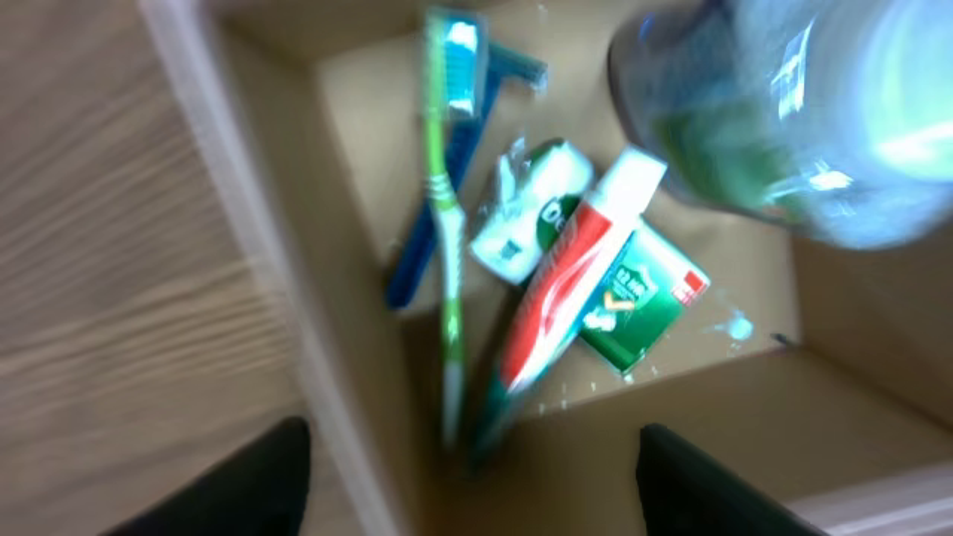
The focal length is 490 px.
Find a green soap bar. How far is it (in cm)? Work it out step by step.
Position in the image: (652, 283)
Edges: (591, 346), (678, 250)
Span in pixels = √((678 − 591)² + (346 − 250)²) = 130 px
Real span ≈ 5.2 cm
Distance = focal length × real span / span in pixels = 490 × 5.2 / 130 = 19.6 cm
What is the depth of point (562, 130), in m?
0.207
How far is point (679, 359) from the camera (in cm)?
23.5
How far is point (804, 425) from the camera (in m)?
0.188
